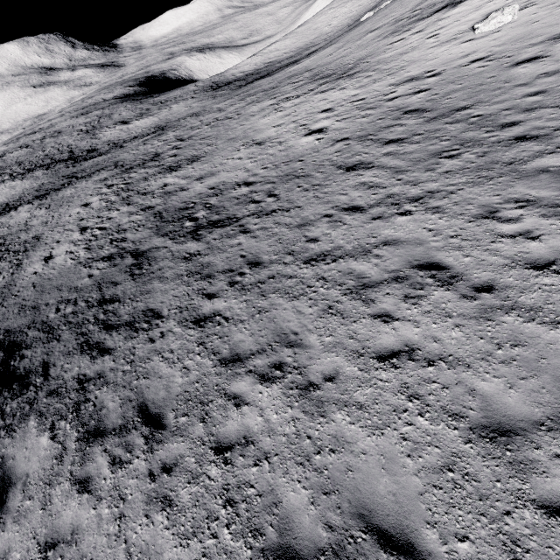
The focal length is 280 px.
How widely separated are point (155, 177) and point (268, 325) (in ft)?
66.1

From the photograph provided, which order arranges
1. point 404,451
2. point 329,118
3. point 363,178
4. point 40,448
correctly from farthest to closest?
point 329,118 → point 363,178 → point 40,448 → point 404,451

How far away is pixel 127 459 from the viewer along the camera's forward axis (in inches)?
264

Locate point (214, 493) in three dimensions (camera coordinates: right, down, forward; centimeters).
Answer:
(-130, 424, 558)

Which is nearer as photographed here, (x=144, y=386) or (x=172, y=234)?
(x=144, y=386)

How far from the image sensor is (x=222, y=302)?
9.45 meters

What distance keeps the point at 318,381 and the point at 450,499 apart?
293 cm

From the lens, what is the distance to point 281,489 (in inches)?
206

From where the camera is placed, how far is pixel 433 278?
23.6 ft

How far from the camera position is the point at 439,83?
1434cm

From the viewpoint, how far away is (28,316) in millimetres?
13172

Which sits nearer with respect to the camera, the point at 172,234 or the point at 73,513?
the point at 73,513

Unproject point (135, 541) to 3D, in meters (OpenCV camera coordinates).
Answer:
(-2.83, 5.10, 5.47)

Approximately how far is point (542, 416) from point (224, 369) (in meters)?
6.53

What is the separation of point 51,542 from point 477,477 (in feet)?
27.8

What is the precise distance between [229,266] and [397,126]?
34.2 feet

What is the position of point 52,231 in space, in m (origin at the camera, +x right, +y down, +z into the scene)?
(-17.07, -3.65, 21.05)

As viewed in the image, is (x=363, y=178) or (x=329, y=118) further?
(x=329, y=118)

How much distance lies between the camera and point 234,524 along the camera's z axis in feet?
16.8

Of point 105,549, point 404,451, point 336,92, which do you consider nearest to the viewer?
point 404,451

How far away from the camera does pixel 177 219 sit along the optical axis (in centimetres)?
1553

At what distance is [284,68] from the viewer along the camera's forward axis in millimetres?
39344

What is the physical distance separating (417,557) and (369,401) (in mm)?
2300
